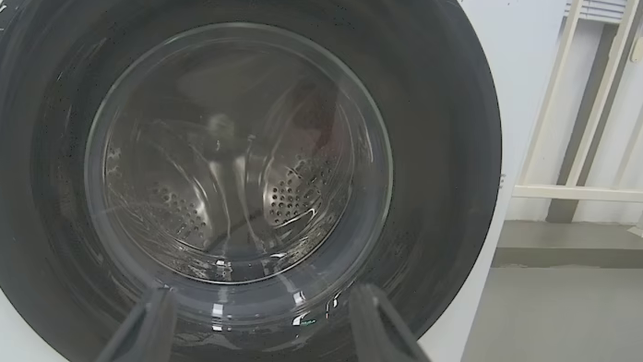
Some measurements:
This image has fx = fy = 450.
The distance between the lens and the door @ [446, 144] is 46 cm.
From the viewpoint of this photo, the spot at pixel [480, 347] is 111 cm away.
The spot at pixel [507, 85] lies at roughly 51 cm from the camera.
